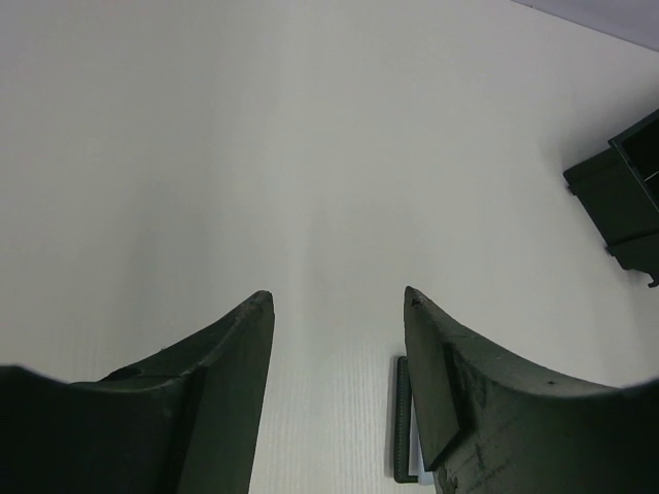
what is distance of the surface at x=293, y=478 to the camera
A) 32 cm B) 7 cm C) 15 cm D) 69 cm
A
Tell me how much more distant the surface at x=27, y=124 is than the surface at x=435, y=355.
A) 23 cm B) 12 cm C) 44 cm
A
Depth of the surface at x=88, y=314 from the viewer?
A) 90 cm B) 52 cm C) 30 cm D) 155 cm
C
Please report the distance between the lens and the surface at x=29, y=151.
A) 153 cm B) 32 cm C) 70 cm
B
